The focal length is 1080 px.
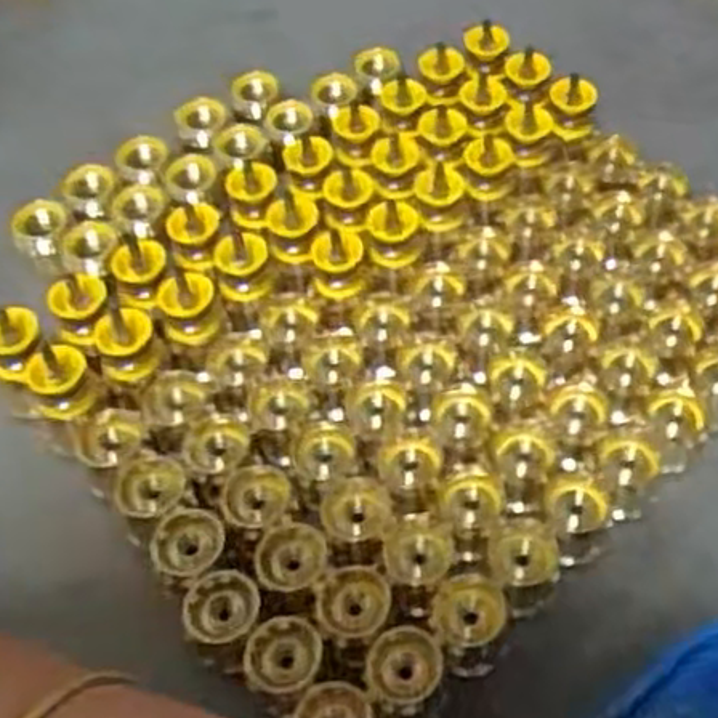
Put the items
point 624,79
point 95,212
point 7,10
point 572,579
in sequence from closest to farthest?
point 572,579 < point 95,212 < point 624,79 < point 7,10

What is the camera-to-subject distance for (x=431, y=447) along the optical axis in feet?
1.566

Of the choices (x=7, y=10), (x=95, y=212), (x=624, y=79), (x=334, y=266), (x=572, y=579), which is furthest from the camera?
(x=7, y=10)

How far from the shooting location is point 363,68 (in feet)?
2.019

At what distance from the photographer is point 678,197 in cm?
54.0

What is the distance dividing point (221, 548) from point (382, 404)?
0.302 feet

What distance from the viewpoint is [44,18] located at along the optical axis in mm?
703

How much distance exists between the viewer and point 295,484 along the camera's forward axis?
0.473 m

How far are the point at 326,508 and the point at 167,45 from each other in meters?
0.349

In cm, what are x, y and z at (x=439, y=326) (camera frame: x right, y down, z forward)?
(3.9, -1.6, 51.0)

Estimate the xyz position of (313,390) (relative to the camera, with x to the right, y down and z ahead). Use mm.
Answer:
(-19, 13, 498)

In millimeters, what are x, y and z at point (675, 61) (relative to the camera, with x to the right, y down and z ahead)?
(195, -182, 633)

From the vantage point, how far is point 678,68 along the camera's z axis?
0.630m

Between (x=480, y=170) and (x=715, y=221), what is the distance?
0.404 ft

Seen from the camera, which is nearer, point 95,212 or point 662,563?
point 662,563

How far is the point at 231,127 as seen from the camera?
0.588 m

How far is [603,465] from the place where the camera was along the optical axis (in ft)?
1.531

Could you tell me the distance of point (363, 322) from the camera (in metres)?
0.517

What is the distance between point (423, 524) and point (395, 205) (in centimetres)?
15.7

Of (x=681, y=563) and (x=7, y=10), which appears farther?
(x=7, y=10)

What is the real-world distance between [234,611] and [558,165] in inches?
10.84

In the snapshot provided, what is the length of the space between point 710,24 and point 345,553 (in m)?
0.418
